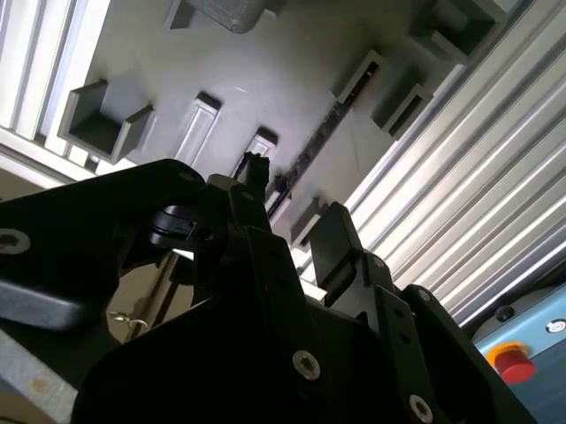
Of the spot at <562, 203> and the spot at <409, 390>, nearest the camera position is the spot at <409, 390>.
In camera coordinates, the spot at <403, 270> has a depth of 12.8 inches.
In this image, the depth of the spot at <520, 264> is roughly 12.5 inches.
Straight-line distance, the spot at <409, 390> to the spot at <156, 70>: 9.3 inches.
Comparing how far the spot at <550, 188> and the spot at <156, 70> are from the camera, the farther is the spot at <550, 188>.
